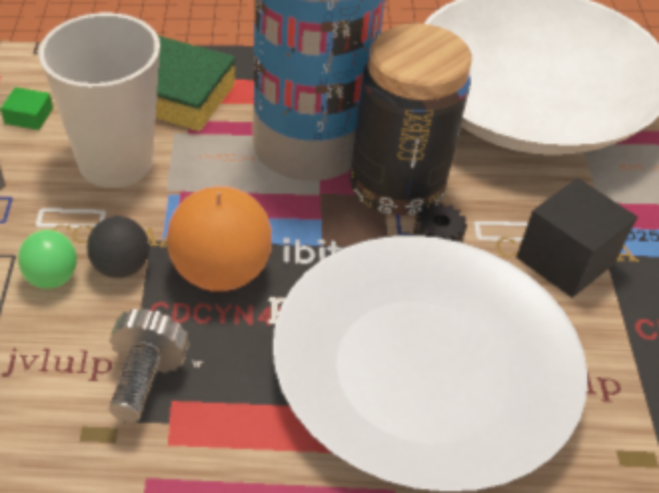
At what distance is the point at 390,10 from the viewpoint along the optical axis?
2155 mm

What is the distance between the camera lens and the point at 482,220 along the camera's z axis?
2.207ft

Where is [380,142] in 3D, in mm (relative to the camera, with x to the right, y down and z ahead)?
(33, -70, 620)

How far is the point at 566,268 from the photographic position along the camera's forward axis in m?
0.620

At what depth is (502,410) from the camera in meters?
0.562

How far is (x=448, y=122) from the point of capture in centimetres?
60.7

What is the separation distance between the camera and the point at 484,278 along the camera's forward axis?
614 mm

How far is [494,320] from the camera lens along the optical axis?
1.978 feet

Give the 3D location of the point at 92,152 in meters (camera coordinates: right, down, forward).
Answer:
(-0.170, -0.068, 0.637)

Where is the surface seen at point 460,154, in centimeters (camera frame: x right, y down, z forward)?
(9.9, -7.0, 71.8)

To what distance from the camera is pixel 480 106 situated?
0.751m

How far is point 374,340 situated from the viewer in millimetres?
589
